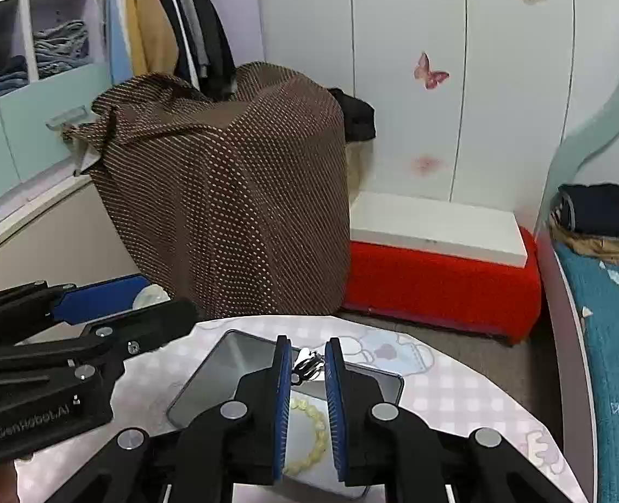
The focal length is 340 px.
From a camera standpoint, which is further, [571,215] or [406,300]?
[406,300]

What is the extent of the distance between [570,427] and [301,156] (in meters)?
0.911

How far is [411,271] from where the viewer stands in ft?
3.463

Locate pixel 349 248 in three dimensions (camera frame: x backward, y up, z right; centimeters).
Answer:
(-108.4, 1.0, 12.8)

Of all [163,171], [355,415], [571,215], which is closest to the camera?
[355,415]

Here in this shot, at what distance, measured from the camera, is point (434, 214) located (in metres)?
1.155

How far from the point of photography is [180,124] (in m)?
0.590

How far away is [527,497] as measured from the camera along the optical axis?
0.138 feet

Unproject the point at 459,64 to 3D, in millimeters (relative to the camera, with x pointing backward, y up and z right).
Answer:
(-941, 644, 513)

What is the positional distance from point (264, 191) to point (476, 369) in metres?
0.935

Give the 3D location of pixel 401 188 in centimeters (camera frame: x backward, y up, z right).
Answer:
(-129.1, 25.4, 36.5)

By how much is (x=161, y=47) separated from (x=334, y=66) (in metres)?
0.615

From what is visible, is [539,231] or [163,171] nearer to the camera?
[163,171]

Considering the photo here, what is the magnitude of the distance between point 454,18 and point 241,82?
780 millimetres

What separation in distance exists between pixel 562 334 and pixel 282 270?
0.793m

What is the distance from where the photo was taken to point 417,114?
3.623 ft

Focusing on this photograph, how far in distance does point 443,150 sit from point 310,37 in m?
0.647

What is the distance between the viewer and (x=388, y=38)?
38.51 inches

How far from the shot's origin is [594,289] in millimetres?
696

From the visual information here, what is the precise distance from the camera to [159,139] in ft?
2.056

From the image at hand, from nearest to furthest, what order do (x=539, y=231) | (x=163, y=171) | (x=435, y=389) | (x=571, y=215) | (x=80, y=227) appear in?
(x=435, y=389), (x=163, y=171), (x=80, y=227), (x=571, y=215), (x=539, y=231)

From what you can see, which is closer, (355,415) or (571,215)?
(355,415)

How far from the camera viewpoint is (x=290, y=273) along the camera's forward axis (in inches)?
30.05
